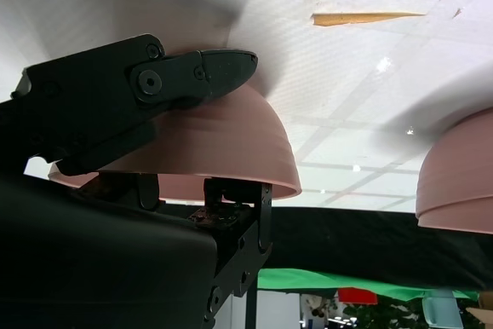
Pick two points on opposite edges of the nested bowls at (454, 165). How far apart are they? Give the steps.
Physical size ≈ 6.7 cm
Opposite edges: (454, 126), (454, 229)
Apparent size = 229 − 126 = 103 px
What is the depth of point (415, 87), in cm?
18.8
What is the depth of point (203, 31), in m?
0.150
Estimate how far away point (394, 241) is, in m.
0.884
